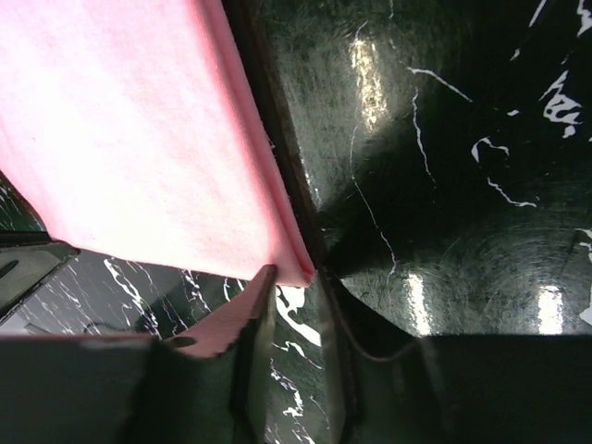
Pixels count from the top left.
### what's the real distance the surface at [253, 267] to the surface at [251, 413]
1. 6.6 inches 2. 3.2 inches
2. 3.2 inches

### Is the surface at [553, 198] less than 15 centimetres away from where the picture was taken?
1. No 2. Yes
2. Yes

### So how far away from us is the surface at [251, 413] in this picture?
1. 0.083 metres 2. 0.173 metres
1. 0.083 metres

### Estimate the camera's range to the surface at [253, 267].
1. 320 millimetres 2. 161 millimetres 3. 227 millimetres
2. 161 millimetres

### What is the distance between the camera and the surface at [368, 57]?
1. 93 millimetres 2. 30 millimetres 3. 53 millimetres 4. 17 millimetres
1. 93 millimetres

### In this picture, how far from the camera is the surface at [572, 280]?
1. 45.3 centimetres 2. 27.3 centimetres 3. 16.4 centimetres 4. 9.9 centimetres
4. 9.9 centimetres

